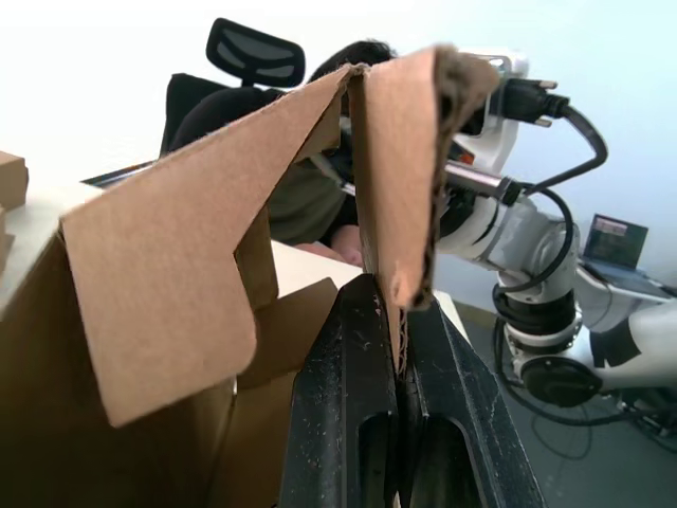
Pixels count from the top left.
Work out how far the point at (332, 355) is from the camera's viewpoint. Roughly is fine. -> about 7cm
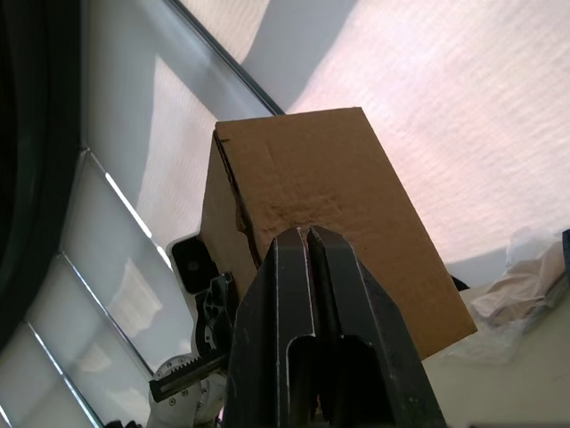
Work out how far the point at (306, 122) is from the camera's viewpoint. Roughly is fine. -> about 14cm
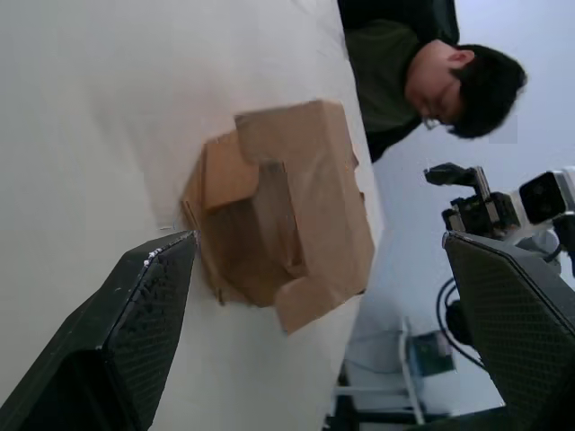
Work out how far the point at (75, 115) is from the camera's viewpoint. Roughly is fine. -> about 14cm
